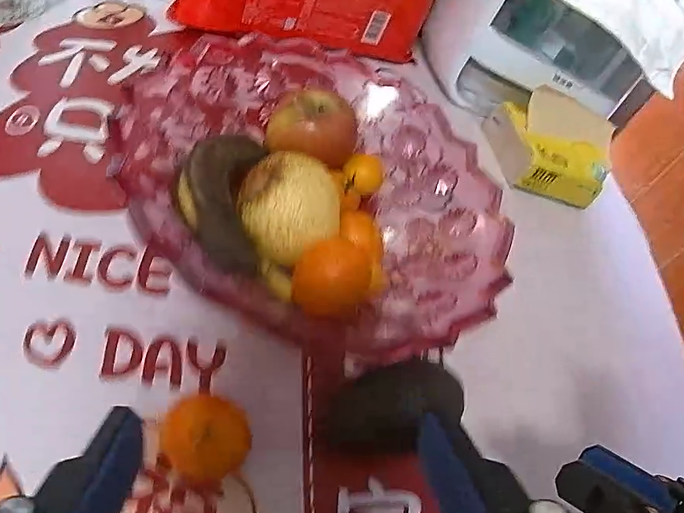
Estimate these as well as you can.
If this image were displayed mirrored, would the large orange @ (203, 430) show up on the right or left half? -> Right
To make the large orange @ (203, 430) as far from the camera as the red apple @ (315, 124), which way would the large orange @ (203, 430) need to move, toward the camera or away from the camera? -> Away from the camera
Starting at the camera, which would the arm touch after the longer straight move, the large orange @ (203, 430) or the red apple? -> The red apple
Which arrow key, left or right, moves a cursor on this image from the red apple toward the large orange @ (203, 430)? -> Left
